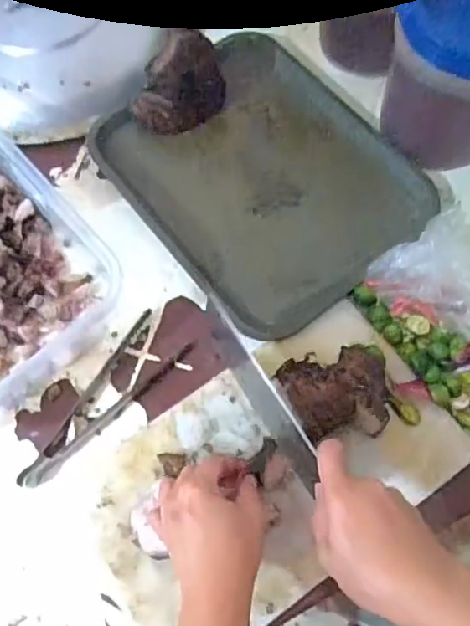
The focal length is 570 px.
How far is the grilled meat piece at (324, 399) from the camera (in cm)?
51.0
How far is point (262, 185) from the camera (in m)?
0.615
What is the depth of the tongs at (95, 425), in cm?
55.2
